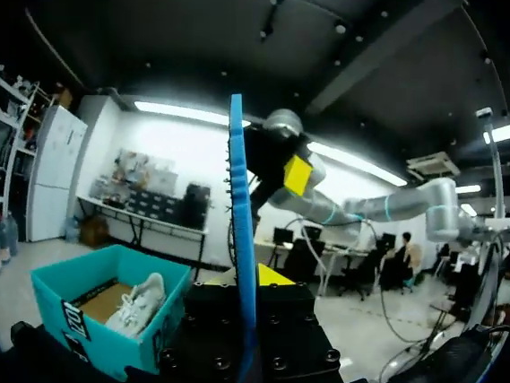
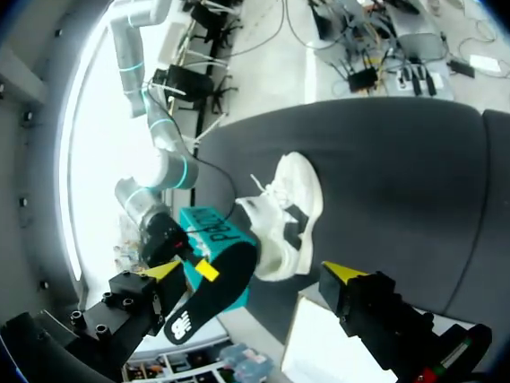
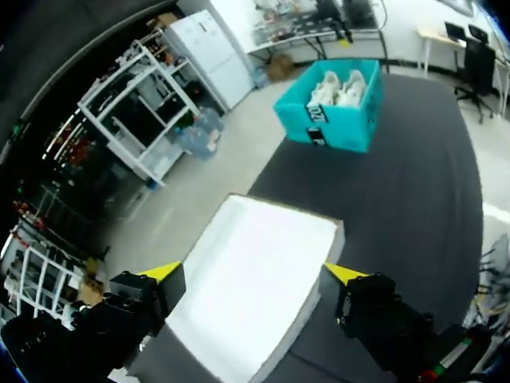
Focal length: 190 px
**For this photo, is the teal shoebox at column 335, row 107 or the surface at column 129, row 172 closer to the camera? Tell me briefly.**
I'd say the teal shoebox at column 335, row 107.

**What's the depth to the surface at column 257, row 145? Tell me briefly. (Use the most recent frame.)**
About 206 centimetres from the camera.

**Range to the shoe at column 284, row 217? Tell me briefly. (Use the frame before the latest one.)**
The shoe at column 284, row 217 sits about 37 centimetres away.

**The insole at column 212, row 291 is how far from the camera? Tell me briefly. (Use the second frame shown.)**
31 centimetres, roughly.

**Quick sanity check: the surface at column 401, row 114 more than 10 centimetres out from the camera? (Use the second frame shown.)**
yep

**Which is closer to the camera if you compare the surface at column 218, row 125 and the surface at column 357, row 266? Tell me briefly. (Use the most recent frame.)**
It looks like the surface at column 357, row 266 is nearer.

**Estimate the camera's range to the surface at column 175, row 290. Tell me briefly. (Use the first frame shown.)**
37 centimetres from the camera.

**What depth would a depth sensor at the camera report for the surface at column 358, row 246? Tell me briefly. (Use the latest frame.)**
It's about 36 centimetres away.

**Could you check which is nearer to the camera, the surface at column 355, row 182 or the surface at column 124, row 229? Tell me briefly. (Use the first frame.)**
Pretty sure it's the surface at column 124, row 229.

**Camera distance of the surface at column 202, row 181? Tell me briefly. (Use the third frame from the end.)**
Its depth is about 302 centimetres.

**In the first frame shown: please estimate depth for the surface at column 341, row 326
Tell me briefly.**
Roughly 161 centimetres from the viewpoint.

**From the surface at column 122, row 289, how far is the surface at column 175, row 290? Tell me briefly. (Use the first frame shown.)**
It's about 31 centimetres.

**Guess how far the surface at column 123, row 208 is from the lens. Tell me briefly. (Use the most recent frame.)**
Roughly 288 centimetres.

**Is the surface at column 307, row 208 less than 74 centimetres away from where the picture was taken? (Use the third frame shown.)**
yep

